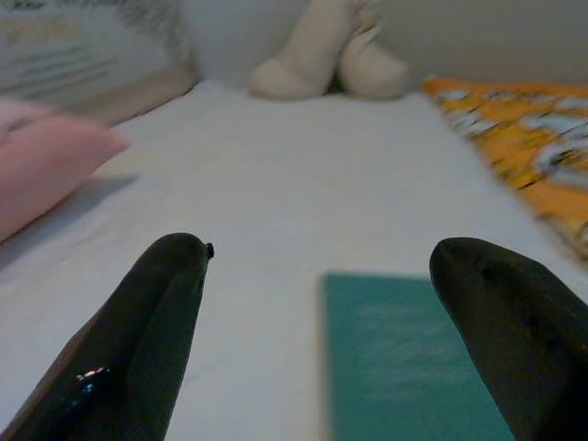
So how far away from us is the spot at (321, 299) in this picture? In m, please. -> Roughly 0.362 metres from the viewpoint.
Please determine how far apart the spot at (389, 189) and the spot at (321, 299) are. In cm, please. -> Looks like 28.2 centimetres.
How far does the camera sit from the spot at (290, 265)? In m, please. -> 0.412 metres, roughly.
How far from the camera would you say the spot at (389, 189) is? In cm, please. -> Depth: 58.3 centimetres.
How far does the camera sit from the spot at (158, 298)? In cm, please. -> The depth is 6.8 centimetres.
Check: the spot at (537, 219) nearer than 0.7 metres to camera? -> Yep
